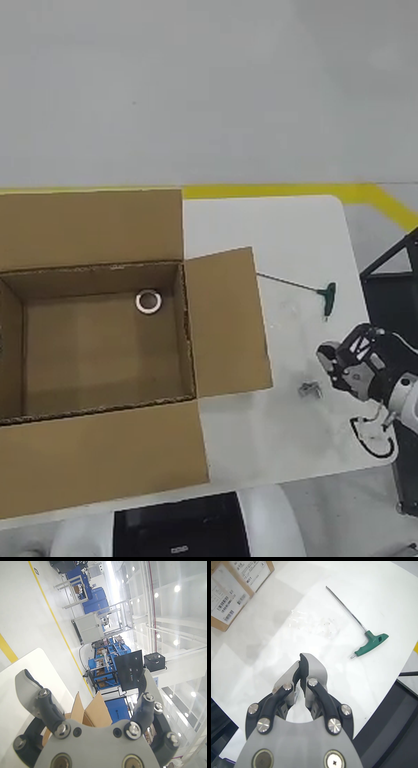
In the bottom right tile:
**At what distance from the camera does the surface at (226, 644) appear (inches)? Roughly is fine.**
Around 9in.

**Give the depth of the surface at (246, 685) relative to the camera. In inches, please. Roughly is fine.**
Around 8in.

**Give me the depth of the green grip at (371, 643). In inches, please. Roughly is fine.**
Around 8in.

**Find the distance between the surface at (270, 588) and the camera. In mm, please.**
Around 230mm.

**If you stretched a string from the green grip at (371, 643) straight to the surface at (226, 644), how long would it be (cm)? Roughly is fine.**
Around 36cm.

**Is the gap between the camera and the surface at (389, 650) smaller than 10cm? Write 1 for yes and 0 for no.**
0

